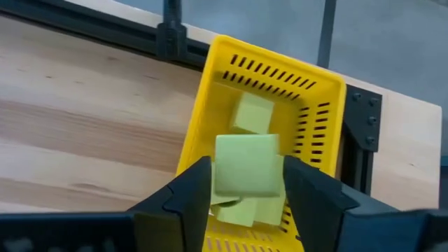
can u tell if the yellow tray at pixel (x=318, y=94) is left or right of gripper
right
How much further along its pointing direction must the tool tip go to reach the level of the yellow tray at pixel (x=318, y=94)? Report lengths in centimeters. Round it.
11 cm
